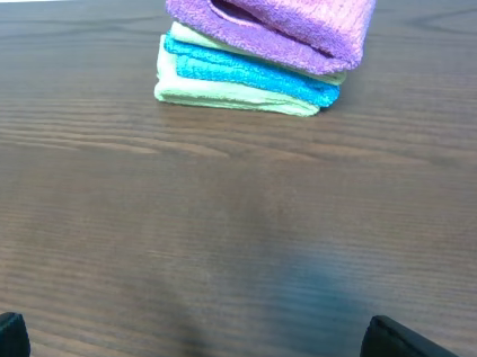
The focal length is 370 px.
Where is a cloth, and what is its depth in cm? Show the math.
Position in the image: (204, 63)
Opposite edges: (172, 54), (333, 102)
Size in pixels = √((333 - 172)² + (102 - 54)²) = 168 px
Actual size ≈ 14.9 cm
Distance from the camera = focal length × actual size / size in pixels = 370 × 14.9 / 168 = 32.8 cm
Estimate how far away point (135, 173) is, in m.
0.310
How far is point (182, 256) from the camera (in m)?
0.253
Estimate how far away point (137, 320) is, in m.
0.226
